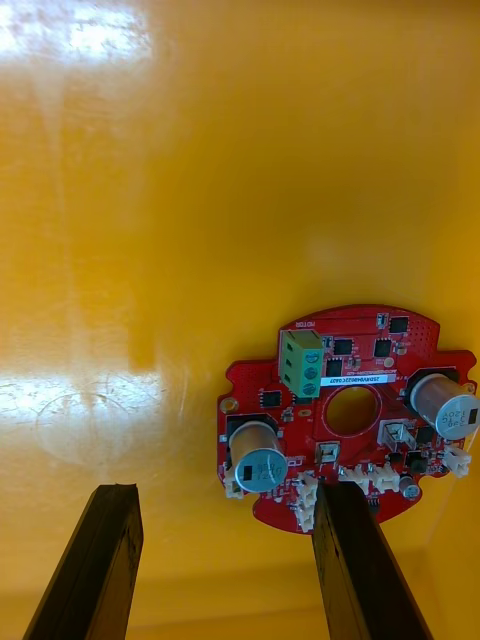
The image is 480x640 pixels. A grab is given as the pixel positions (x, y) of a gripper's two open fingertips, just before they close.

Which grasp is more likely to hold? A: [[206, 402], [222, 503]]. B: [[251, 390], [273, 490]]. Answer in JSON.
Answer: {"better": "B", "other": "slips"}

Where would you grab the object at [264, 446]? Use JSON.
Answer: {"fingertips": [[182, 428], [321, 454]]}

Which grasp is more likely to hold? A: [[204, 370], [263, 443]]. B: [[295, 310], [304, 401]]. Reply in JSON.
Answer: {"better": "B", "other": "misses"}

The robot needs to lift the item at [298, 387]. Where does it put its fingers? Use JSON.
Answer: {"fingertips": [[245, 358], [351, 356]]}

